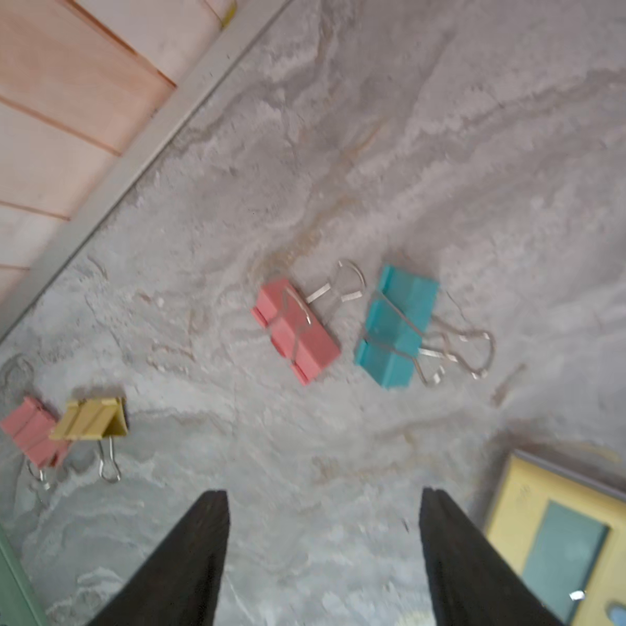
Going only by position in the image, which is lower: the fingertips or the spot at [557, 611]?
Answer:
In the image, the spot at [557, 611] appears lower than the fingertips.
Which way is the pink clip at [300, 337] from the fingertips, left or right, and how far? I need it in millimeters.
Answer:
Close to 16 millimetres to the left.
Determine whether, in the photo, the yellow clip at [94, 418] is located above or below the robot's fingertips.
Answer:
In the photo, the yellow clip at [94, 418] is above the robot's fingertips.
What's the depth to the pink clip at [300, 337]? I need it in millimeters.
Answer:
I'd estimate 180 millimetres.
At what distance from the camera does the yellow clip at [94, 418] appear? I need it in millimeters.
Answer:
The camera is 235 millimetres from the yellow clip at [94, 418].
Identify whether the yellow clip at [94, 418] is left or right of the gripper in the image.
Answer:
Left, no doubt.
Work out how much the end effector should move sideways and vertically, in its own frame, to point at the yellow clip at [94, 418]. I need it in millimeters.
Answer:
The sideways and vertical offset from the gripper's axis to the yellow clip at [94, 418] is 157 millimetres to the left and 79 millimetres down.
